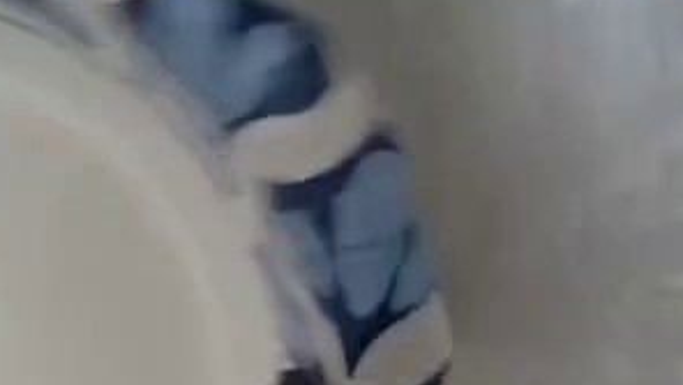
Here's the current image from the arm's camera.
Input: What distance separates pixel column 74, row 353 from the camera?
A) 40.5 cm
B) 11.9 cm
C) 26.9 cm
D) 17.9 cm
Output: B
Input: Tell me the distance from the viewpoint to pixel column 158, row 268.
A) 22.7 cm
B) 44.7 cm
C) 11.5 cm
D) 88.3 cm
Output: C
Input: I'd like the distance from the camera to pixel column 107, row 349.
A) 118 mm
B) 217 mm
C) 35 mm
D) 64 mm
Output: A
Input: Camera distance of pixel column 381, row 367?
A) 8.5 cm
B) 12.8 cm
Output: A
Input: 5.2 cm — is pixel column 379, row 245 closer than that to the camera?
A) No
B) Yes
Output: A
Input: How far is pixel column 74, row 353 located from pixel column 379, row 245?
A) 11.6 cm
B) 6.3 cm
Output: B
